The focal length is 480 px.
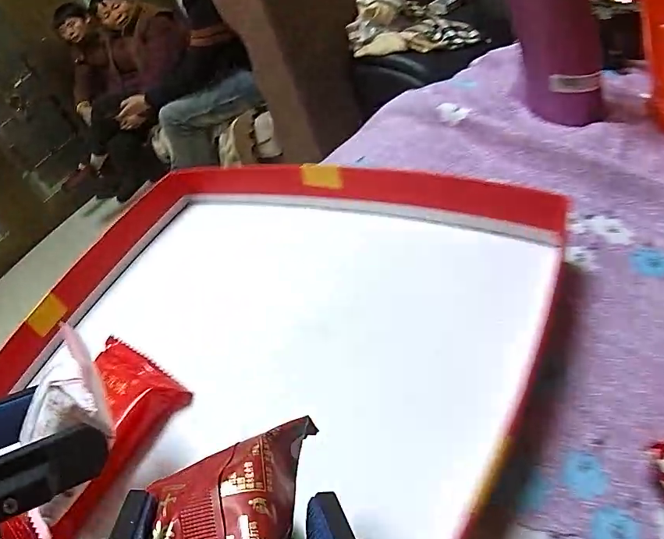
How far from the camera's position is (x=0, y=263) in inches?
97.70

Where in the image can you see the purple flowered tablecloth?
(630, 235)

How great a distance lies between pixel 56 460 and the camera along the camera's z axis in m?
0.120

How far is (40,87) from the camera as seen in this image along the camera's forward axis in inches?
95.07

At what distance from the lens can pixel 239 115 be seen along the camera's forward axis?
5.342 feet

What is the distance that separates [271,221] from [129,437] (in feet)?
0.507

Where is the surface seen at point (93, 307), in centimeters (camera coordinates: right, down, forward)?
(-15.1, 2.0, 27.9)

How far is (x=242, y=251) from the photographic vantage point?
0.274 meters

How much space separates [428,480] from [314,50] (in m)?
1.308

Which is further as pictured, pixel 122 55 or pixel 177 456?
pixel 122 55

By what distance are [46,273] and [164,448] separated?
8.245 ft

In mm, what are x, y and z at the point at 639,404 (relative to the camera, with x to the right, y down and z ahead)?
(124, 43, 156)

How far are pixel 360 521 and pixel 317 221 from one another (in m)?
0.171

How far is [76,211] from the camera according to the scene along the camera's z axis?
108.38 inches

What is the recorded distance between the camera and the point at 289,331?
8.54 inches

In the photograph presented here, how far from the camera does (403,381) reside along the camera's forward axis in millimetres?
182

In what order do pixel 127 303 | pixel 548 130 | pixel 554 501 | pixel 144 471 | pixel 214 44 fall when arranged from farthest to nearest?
pixel 214 44 > pixel 548 130 > pixel 127 303 > pixel 144 471 > pixel 554 501

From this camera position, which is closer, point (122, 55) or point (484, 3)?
point (484, 3)
